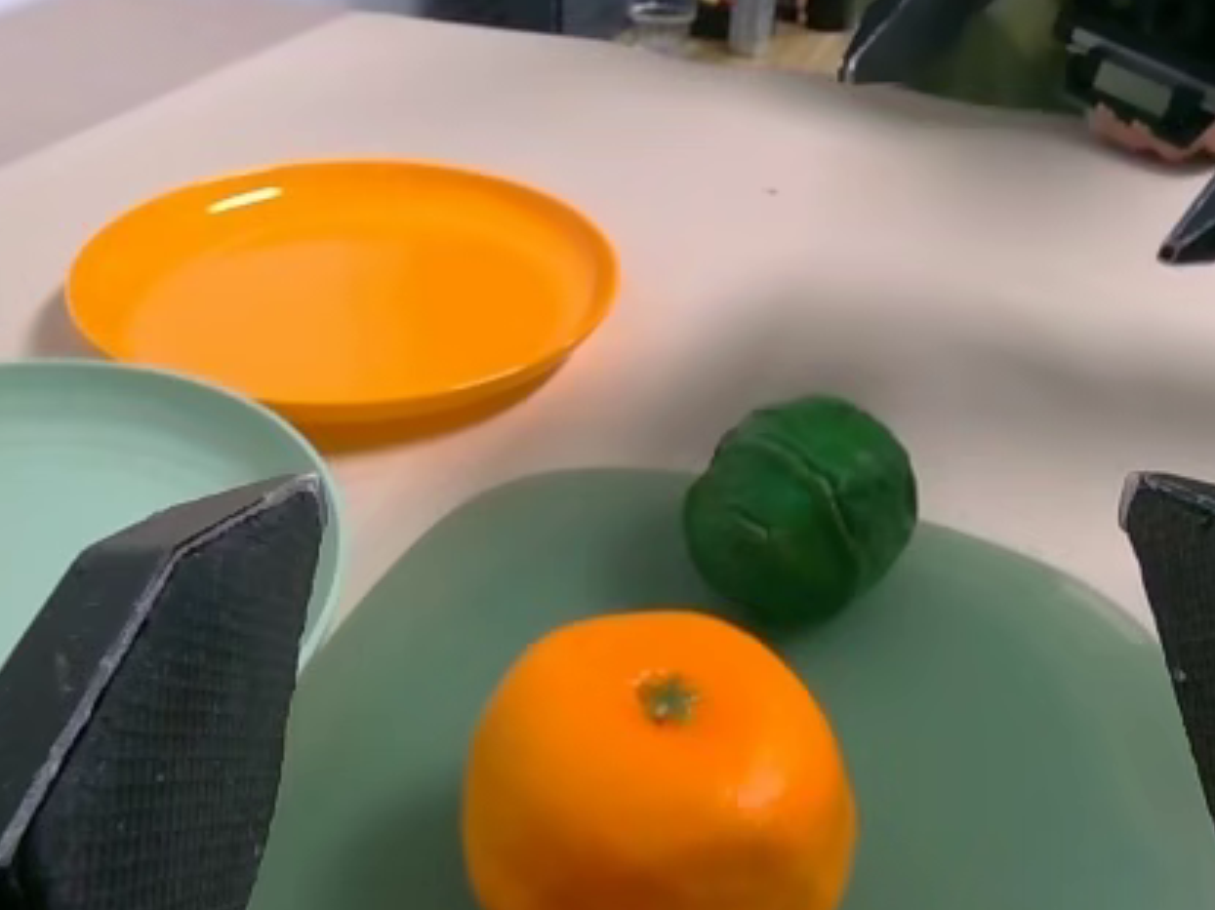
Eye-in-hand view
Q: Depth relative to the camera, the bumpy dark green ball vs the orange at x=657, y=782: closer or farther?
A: farther
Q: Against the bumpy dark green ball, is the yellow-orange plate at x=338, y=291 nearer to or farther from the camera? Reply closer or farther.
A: farther
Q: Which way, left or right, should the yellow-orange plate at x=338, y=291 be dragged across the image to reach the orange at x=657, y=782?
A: right
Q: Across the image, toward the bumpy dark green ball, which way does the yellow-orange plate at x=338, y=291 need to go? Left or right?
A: right
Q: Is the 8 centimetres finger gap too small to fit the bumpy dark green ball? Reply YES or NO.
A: NO
